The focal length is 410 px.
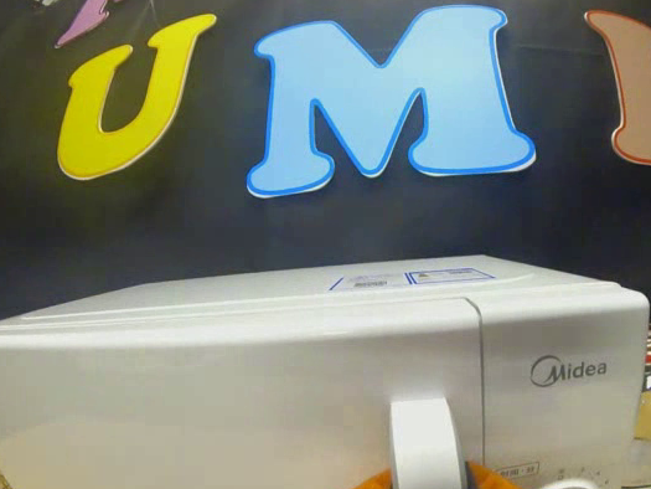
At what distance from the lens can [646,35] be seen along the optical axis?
1.325ft

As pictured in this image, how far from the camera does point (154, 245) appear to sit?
526 millimetres

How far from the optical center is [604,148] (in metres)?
0.42

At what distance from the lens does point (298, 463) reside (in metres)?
0.14

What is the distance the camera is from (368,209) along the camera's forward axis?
463mm

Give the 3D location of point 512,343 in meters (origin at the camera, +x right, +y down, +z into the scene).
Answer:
(0.062, 0.037, 0.121)

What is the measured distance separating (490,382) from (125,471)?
0.17 meters

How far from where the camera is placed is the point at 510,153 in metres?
0.42

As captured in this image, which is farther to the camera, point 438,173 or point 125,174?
point 125,174

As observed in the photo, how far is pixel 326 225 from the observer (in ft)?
1.56

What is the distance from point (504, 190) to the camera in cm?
43.5

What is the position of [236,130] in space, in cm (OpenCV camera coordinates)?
(-12.2, -17.0, 50.5)

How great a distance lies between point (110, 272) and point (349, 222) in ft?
1.18

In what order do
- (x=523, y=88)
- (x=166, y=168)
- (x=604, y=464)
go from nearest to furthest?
(x=604, y=464) < (x=523, y=88) < (x=166, y=168)

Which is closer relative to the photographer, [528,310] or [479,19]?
[528,310]

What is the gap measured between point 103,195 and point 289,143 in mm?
296

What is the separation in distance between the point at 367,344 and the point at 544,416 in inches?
2.87
